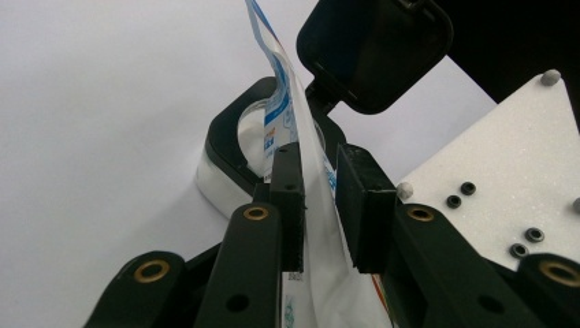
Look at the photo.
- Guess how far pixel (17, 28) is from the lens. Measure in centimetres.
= 22.6
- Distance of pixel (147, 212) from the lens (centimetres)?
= 21.0
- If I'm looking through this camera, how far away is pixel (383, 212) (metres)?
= 0.078
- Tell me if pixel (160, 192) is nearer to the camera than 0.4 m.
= Yes
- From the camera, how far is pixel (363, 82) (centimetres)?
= 18.5
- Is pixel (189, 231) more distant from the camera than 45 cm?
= No
